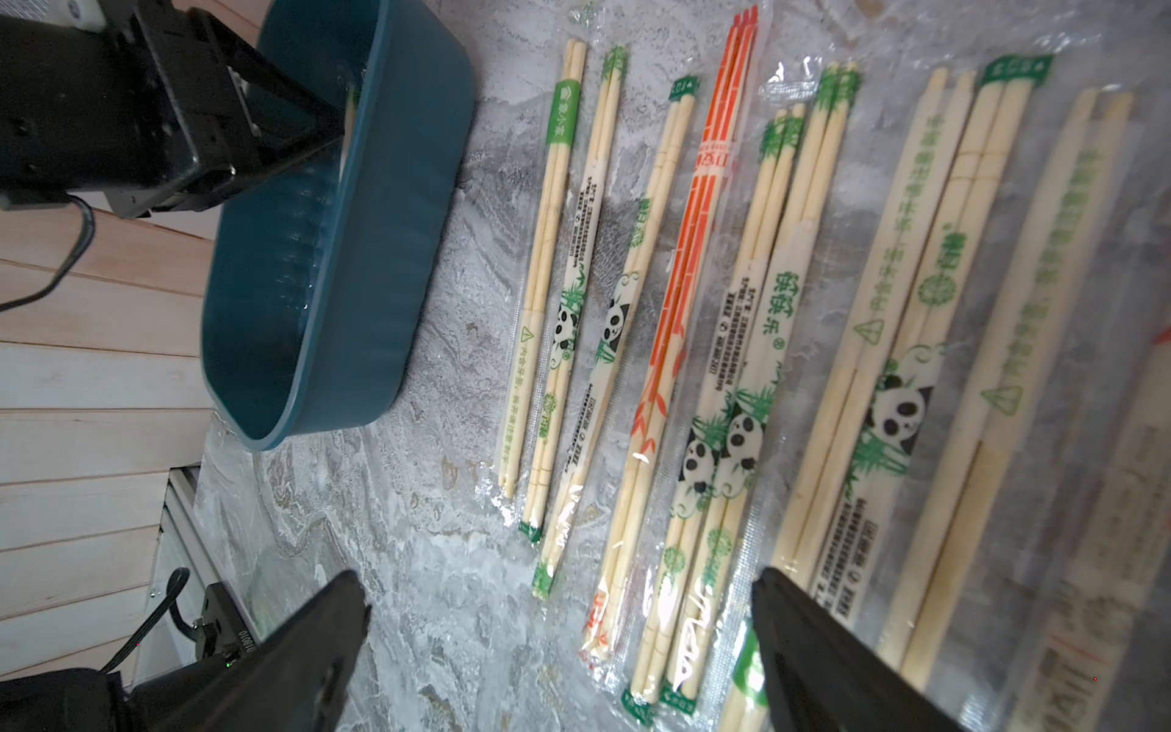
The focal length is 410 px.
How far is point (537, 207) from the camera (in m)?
0.200
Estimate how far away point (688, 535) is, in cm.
14.4
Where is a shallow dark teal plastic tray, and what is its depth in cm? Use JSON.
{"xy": [335, 296], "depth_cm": 19.2}
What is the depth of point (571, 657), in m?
0.171
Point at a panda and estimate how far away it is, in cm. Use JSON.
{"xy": [896, 410], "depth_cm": 11.4}
